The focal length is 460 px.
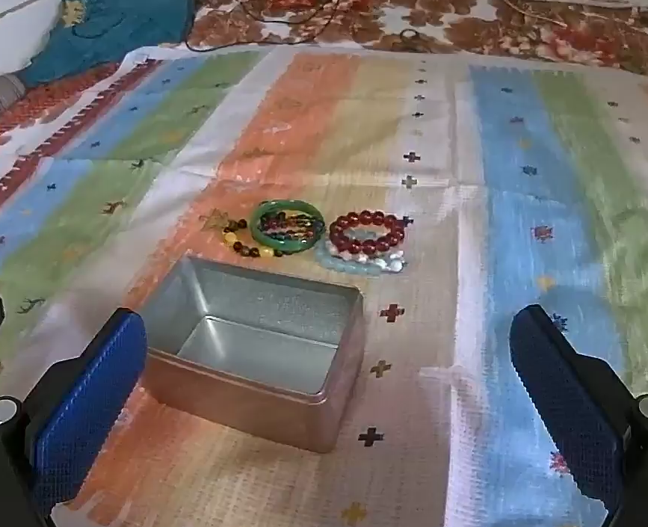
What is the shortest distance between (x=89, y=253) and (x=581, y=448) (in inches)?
18.38

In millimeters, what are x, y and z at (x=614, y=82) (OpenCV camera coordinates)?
(528, -306, 661)

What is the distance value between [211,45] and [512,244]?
2.568ft

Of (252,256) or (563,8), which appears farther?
(563,8)

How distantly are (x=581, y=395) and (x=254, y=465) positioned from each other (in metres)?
0.241

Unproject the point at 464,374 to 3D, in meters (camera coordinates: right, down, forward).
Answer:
(0.095, 0.079, 0.301)

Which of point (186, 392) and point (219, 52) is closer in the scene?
point (186, 392)

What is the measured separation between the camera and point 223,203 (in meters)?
0.492

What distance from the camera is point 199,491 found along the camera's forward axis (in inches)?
10.14

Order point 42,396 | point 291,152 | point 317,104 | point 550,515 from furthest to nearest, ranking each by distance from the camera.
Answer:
point 317,104 → point 291,152 → point 550,515 → point 42,396

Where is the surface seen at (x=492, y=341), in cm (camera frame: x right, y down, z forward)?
(12.8, 6.3, 33.5)

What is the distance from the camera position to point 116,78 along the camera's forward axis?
0.812 meters

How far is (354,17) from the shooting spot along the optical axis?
898 mm

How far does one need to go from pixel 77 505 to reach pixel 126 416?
83 mm

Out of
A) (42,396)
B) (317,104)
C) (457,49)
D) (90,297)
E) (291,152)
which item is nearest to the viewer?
(42,396)

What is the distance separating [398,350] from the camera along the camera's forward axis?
0.339 metres

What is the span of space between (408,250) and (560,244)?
5.91 inches

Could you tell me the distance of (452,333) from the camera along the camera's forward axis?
1.088 feet

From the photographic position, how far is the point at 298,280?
1.031 ft

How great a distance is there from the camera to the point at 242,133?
594 mm

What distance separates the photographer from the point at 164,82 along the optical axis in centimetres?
76.4

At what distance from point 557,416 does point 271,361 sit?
10.59 inches
